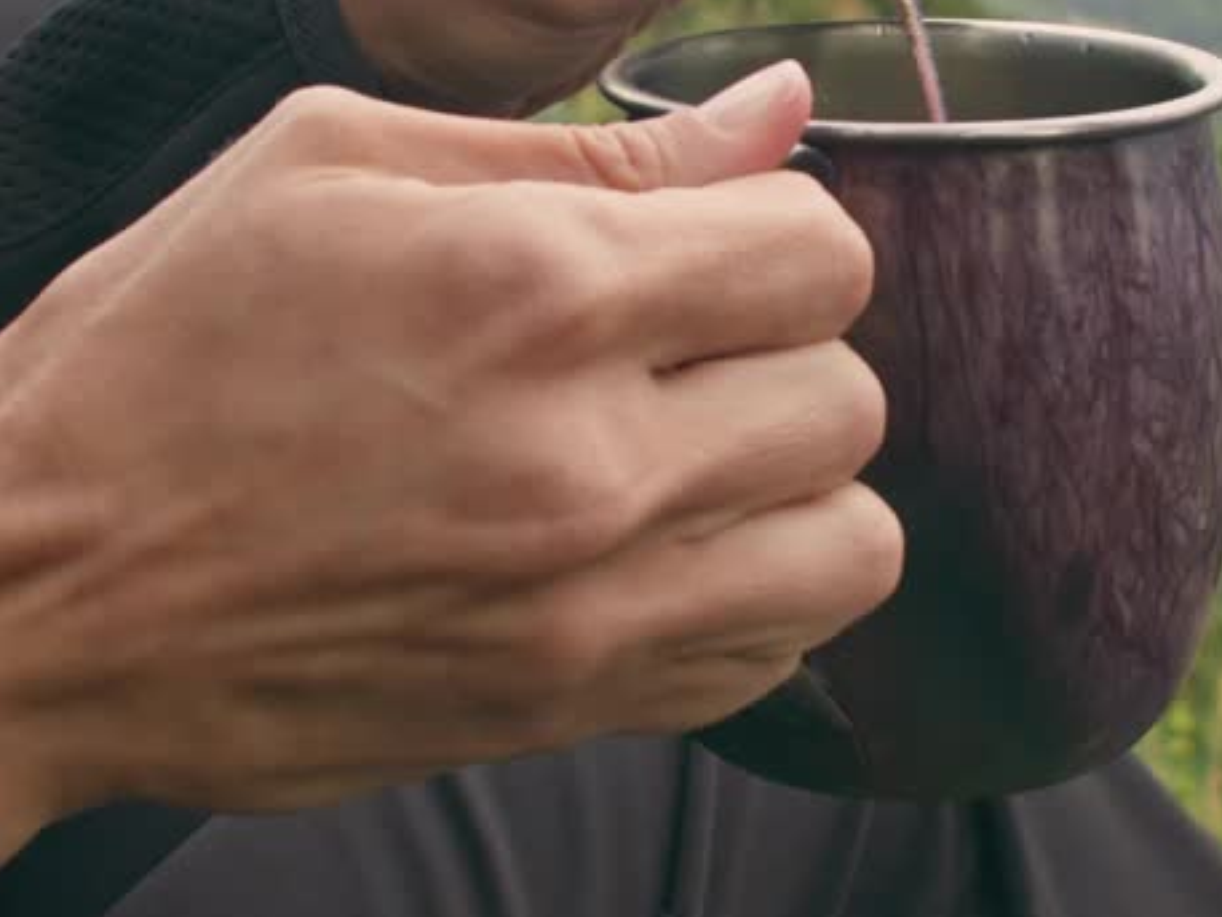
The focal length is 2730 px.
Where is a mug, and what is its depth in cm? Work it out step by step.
Position in the image: (1014, 391)
Opposite edges: (1006, 22), (1014, 790)
Size in the image = √((1014 − 1006)² + (790 − 22)²) = 768 px
Physical size ≈ 9.0 cm
Depth = focal length × physical size / size in the image = 2730 × 9.0 / 768 = 32.0 cm
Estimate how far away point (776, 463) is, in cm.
29.4
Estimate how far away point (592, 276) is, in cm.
27.6
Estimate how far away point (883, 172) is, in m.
0.309
